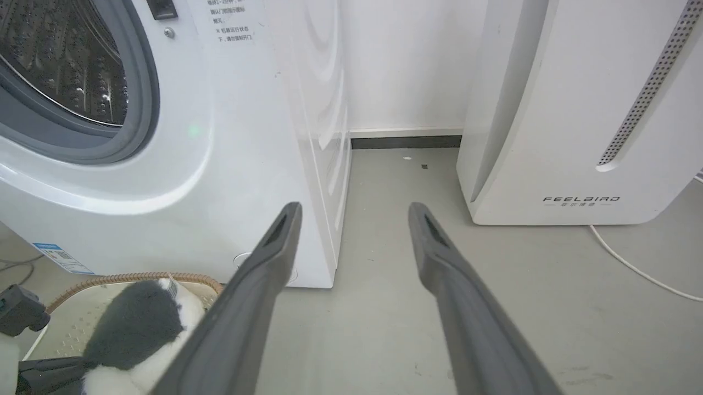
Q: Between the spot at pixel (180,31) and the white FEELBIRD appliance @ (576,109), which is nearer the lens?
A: It's the spot at pixel (180,31).
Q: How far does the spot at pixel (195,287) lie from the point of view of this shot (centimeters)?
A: Roughly 41.3 centimeters from the viewpoint.
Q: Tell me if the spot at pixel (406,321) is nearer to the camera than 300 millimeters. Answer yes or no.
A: No.
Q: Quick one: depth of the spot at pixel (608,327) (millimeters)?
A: I'd say 441 millimeters.
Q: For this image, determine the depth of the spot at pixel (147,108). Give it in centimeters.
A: I'd estimate 29.8 centimeters.
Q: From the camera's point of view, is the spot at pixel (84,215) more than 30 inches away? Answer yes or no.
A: No.
